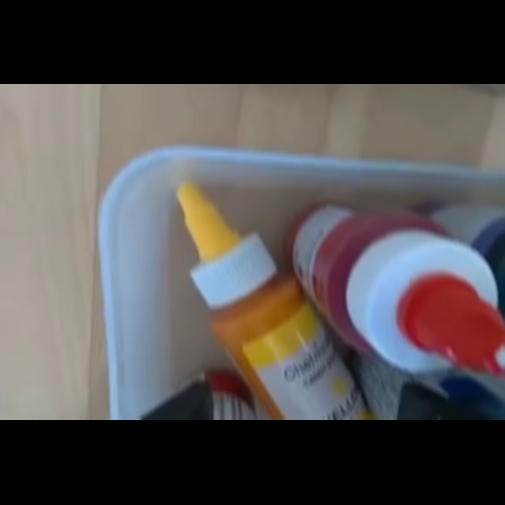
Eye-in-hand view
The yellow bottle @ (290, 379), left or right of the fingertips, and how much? Estimate: 0.1 in left.
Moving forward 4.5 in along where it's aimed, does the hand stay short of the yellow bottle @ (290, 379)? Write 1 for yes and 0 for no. 0
